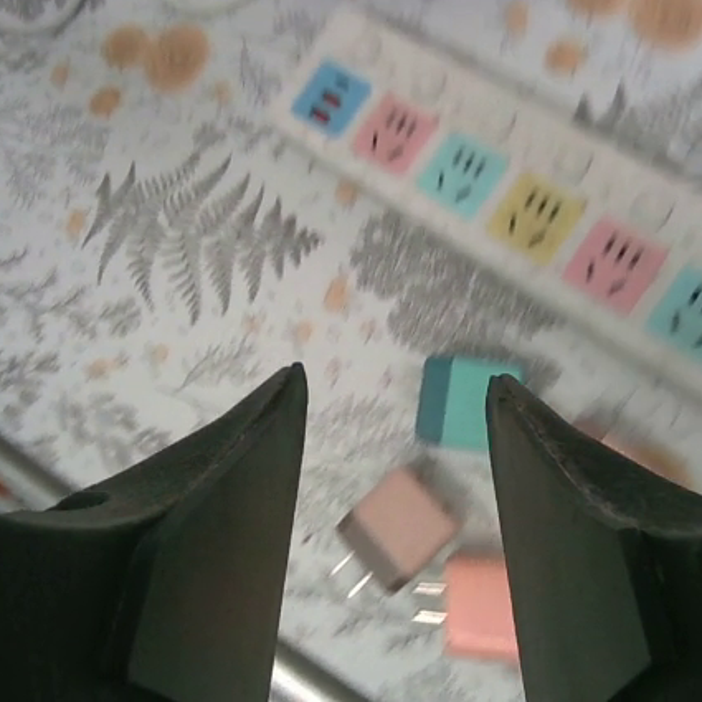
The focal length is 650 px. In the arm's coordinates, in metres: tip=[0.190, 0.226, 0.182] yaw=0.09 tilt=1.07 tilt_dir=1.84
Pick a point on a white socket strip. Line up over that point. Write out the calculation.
White socket strip: at (565, 240)
Where the gripper would land: (511, 404)
Error right in the image ≈ 0.030 m
Error up in the image ≈ 0.073 m
Image right, in the arm's axes = (cos(yaw), sin(yaw)) = (cos(0.09), sin(0.09)) = (0.996, 0.090)
Image up, in the arm's axes = (-sin(yaw), cos(yaw)) = (-0.090, 0.996)
Move = error right * image right + error up * image up = 0.030 * (0.996, 0.090) + 0.073 * (-0.090, 0.996) = (0.023, 0.075) m
Target = tip + move = (0.190, 0.226) + (0.023, 0.075) = (0.213, 0.301) m
Distance to move = sqrt(0.023^2 + 0.075^2) = 0.078 m
Already lined up (within 0.02 m)? 0.078 >= 0.02, so no
